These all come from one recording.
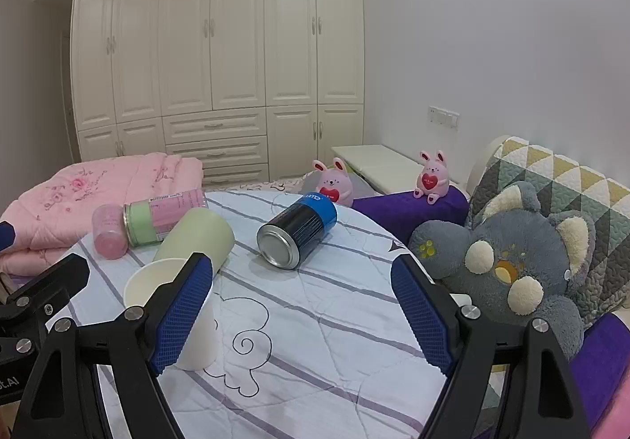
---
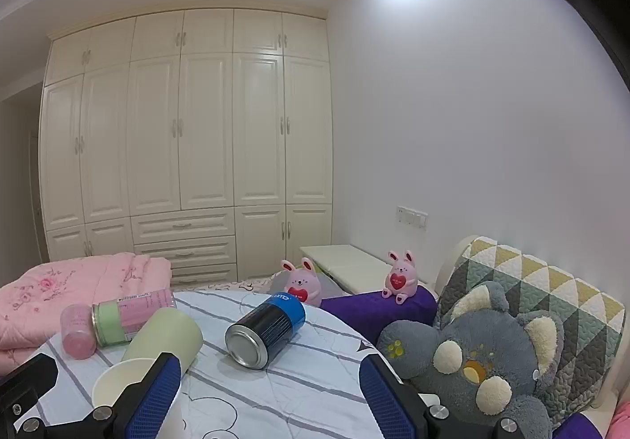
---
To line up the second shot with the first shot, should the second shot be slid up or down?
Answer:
up
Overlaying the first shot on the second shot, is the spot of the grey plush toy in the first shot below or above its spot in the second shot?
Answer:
above
